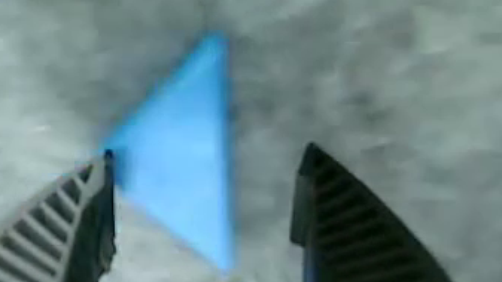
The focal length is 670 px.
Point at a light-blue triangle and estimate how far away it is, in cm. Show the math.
Position in the image: (180, 145)
Edge pixels: (117, 155), (230, 151)
Size in the image = sqrt((230 - 117)**2 + (155 - 151)**2) = 113 px
Physical size ~ 2.0 cm
Depth = focal length * physical size / size in the image = 670 * 2.0 / 113 = 11.9 cm
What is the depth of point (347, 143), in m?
0.127
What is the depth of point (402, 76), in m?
0.122
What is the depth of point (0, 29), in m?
0.116
